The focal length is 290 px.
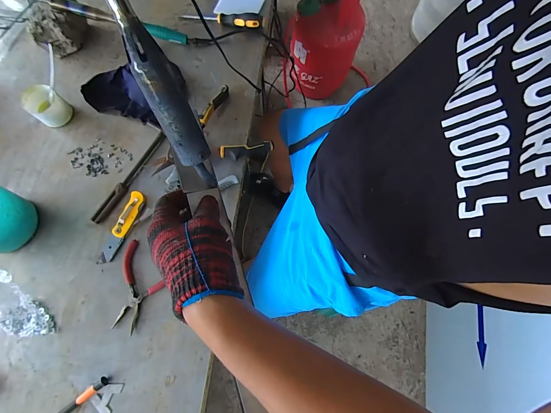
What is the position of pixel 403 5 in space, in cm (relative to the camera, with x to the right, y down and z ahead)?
(76.5, -120.1, 170.9)

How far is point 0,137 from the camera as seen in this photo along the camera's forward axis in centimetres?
58.8

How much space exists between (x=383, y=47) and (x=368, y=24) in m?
0.19

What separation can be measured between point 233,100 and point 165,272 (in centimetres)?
47.2

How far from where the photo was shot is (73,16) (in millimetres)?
603

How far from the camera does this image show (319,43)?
1138mm

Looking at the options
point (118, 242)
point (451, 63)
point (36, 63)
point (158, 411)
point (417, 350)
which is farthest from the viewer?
point (417, 350)

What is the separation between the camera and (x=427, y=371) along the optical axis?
113.0 centimetres

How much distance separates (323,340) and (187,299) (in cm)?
109.9

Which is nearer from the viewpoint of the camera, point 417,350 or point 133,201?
point 133,201

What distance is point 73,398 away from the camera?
1.506ft

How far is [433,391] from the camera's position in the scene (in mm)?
1056

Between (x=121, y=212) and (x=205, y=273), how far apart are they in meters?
0.38

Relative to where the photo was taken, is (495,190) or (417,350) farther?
(417,350)

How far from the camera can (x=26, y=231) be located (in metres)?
0.53

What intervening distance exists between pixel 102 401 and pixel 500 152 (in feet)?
2.07

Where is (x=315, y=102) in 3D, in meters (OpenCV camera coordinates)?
(0.210, -0.551, 1.512)

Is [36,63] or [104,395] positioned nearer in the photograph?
[104,395]

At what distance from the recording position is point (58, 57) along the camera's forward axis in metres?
0.64

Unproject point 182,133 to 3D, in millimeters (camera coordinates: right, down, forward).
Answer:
(-87, -68, 266)

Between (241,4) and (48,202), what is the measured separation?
0.61m

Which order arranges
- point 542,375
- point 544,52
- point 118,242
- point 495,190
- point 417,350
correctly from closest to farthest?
1. point 544,52
2. point 495,190
3. point 118,242
4. point 542,375
5. point 417,350

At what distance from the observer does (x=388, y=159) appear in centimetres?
35.2
